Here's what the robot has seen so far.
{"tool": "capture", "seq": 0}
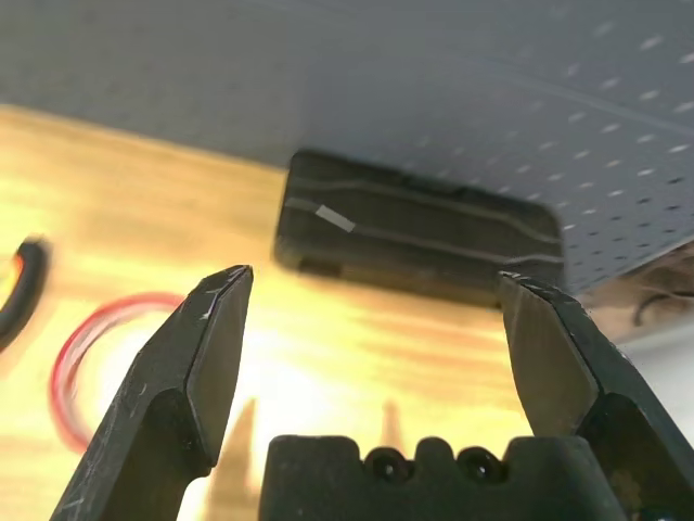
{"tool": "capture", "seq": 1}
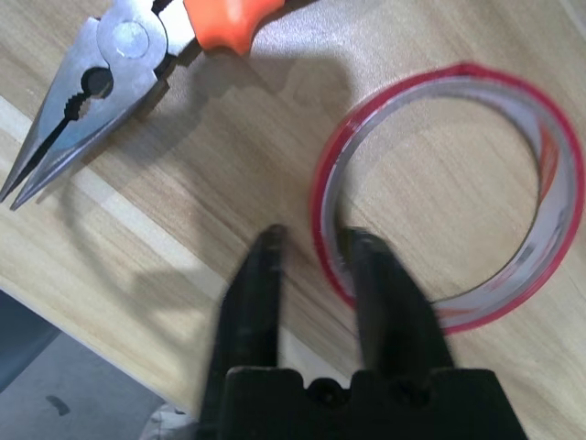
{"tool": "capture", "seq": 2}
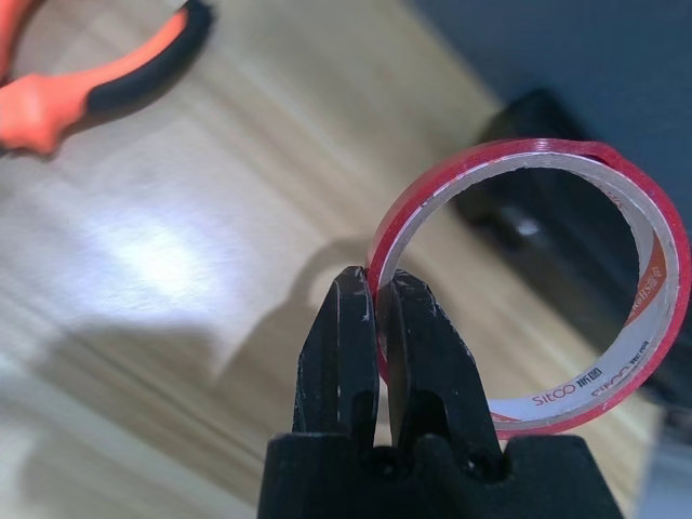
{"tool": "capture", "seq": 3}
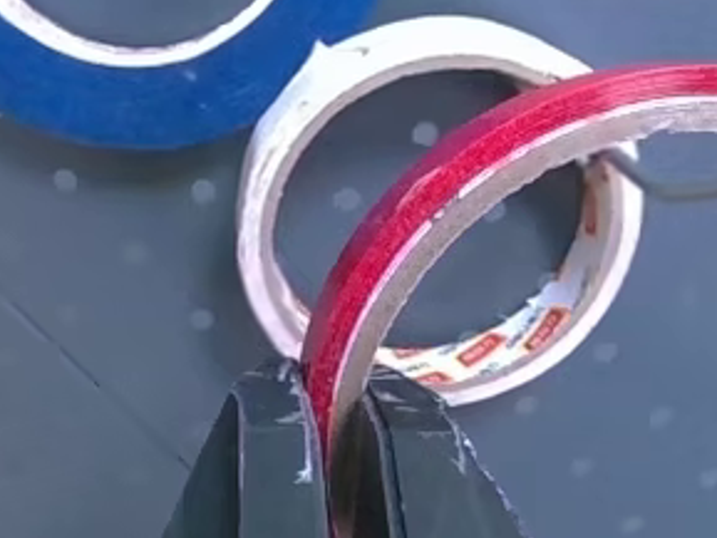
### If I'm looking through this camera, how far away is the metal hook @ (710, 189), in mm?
246mm

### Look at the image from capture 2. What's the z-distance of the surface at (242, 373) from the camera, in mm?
160mm

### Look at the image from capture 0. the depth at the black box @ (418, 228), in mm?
280mm

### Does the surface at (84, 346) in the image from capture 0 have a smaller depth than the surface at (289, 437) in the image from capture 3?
no

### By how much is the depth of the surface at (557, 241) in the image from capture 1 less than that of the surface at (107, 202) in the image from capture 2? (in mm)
20mm

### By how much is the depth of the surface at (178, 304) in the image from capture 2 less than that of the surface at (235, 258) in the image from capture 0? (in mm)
122mm

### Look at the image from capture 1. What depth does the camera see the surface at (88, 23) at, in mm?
102mm

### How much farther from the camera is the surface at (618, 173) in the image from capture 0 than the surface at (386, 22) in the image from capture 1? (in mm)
180mm

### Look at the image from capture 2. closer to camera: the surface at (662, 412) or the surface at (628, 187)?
the surface at (628, 187)

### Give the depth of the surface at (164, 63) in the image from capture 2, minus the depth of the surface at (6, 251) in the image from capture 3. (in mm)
-83mm

